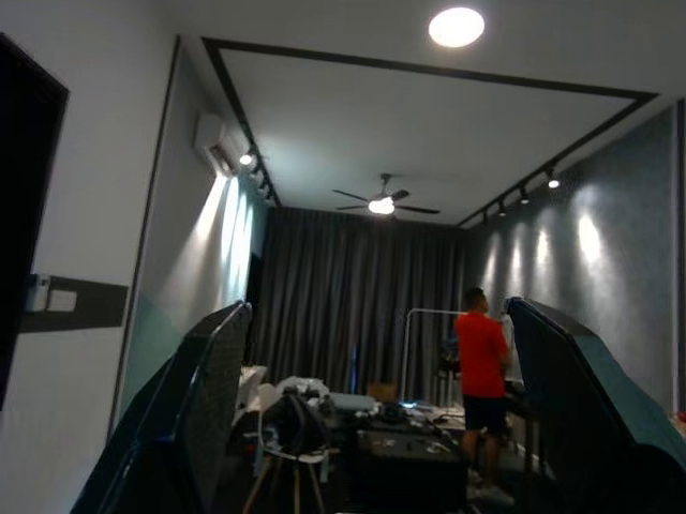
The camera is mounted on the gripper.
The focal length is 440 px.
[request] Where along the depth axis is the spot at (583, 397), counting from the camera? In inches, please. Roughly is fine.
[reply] 3 in
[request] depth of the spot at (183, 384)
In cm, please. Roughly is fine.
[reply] 8 cm
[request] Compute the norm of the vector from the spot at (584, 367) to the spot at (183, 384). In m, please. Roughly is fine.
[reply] 0.07 m
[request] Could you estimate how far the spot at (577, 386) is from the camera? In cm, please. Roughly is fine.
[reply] 8 cm
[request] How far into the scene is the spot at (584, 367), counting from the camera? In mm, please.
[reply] 77 mm
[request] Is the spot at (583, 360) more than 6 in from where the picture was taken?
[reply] no
